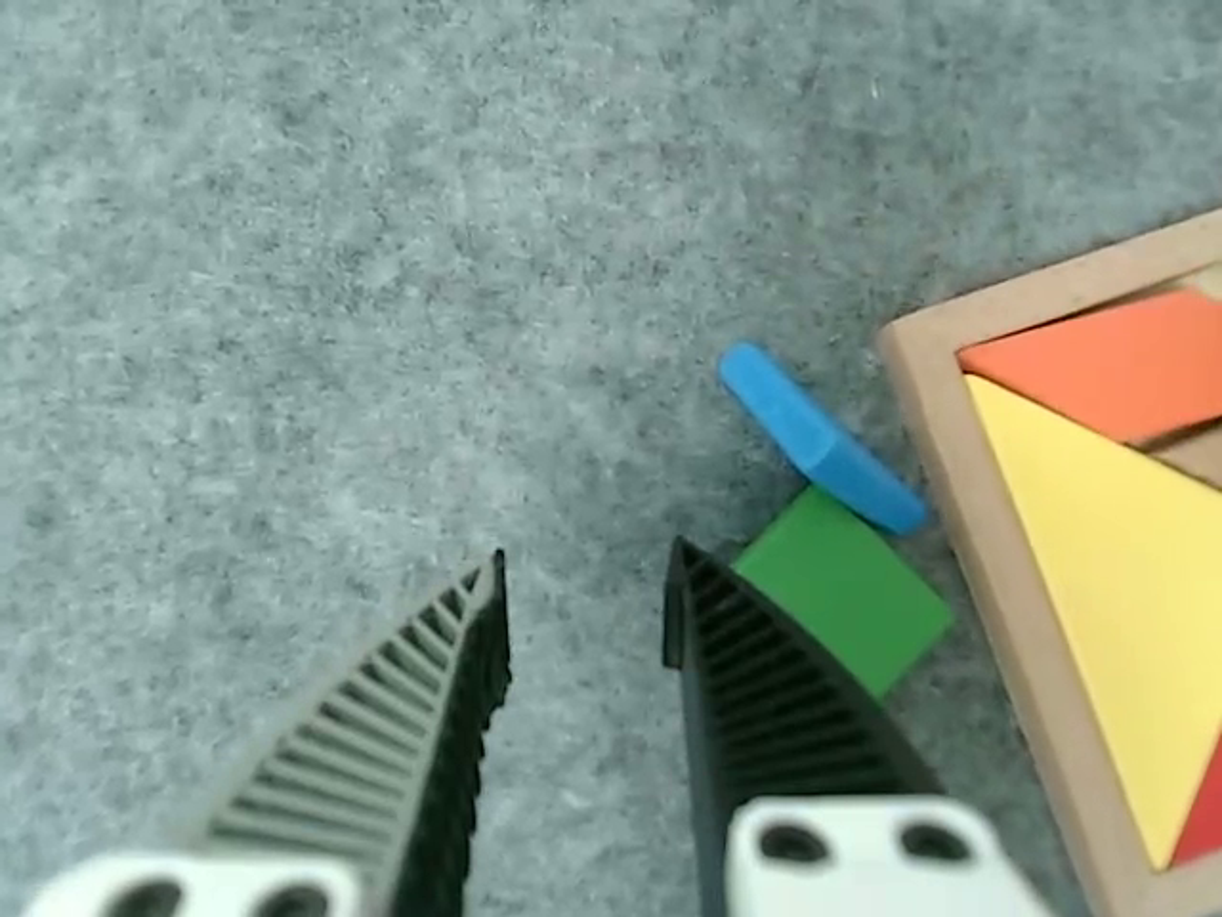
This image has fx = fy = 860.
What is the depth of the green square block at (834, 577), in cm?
15.6
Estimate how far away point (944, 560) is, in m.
0.170
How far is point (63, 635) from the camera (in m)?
0.164
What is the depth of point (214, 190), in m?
0.172
